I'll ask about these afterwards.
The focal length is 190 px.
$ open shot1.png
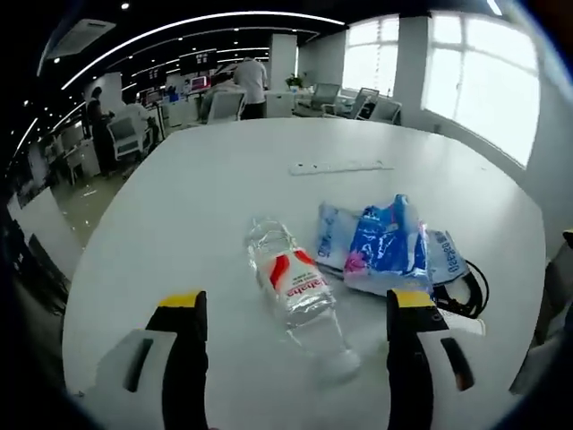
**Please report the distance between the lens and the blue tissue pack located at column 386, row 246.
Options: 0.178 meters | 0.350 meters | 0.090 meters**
0.178 meters

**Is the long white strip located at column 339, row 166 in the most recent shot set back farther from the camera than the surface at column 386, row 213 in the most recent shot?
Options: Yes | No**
Yes

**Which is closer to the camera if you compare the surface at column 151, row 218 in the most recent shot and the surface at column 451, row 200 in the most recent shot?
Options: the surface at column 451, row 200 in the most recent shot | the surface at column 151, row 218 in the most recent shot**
the surface at column 151, row 218 in the most recent shot

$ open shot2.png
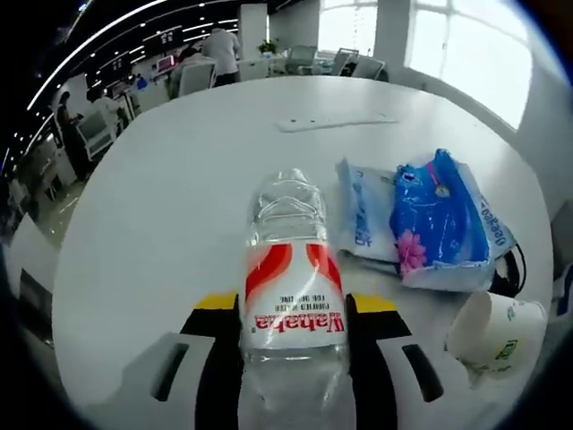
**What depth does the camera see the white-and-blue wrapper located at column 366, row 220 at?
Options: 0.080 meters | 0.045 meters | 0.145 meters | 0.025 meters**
0.145 meters

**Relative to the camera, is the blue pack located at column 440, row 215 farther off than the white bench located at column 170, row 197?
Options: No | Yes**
No

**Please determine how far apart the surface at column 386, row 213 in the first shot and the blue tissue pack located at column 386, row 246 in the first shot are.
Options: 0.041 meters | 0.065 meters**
0.065 meters

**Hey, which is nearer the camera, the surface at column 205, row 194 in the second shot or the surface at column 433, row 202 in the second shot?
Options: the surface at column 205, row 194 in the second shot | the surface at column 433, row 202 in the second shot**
the surface at column 433, row 202 in the second shot

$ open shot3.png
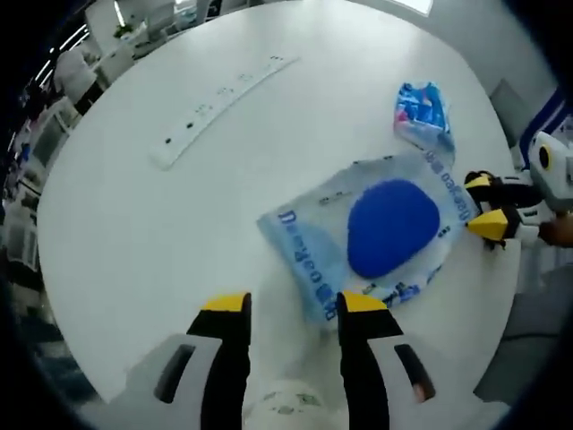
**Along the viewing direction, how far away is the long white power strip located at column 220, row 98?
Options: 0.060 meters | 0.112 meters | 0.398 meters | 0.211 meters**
0.211 meters

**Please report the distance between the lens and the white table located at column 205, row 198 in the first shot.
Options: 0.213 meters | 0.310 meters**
0.310 meters

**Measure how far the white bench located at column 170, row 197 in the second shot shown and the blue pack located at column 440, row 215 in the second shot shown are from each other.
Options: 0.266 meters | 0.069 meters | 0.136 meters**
0.266 meters

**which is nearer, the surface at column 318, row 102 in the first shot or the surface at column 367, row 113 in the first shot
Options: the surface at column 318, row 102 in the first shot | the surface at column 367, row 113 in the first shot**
the surface at column 367, row 113 in the first shot

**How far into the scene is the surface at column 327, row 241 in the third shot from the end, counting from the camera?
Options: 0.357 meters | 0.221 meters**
0.221 meters

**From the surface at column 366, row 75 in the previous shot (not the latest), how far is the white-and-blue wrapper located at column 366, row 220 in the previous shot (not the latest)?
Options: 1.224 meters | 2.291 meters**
2.291 meters

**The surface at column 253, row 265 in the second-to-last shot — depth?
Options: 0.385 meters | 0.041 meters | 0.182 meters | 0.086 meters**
0.086 meters

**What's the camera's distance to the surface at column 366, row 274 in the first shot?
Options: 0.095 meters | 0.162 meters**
0.162 meters

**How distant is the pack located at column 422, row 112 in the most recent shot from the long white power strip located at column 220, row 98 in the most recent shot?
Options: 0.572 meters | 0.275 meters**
0.275 meters

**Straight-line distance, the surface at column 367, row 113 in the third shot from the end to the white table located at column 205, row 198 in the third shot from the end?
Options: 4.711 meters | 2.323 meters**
2.323 meters

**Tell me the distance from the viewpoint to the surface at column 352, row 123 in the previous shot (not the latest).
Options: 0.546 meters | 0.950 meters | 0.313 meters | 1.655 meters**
0.313 meters

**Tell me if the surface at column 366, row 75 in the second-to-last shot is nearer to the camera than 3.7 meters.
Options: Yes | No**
Yes

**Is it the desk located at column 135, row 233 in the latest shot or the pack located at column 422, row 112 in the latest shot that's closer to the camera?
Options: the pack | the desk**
the desk

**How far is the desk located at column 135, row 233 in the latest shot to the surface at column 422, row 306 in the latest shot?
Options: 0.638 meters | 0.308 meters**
0.308 meters

